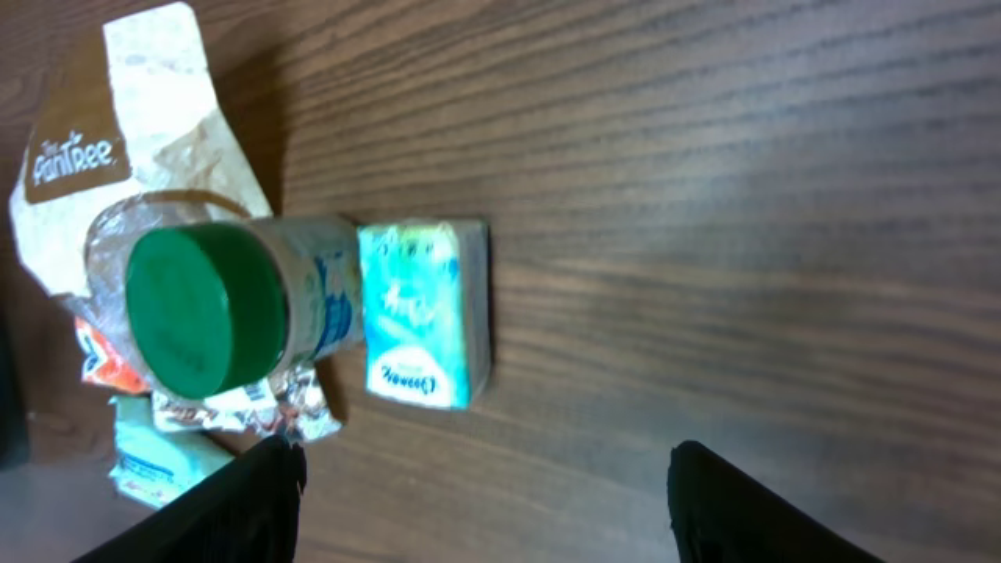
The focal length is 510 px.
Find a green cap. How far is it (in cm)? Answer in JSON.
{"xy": [204, 283], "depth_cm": 17.4}
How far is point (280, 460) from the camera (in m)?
0.086
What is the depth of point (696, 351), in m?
0.181
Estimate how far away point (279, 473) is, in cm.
8.6
